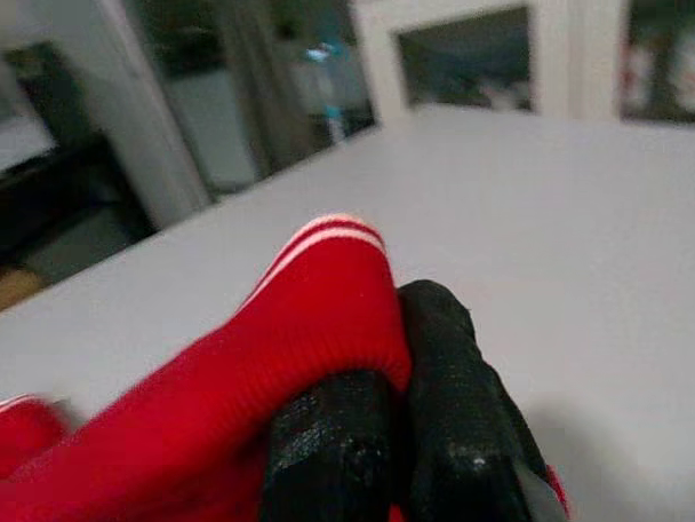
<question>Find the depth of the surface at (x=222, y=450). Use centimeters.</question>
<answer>6</answer>
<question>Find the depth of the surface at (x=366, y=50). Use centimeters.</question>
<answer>88</answer>
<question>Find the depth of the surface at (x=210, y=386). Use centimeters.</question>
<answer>6</answer>
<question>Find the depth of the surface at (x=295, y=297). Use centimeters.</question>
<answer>7</answer>
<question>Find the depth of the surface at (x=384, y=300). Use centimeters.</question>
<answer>7</answer>
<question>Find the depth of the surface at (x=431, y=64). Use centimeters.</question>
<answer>86</answer>
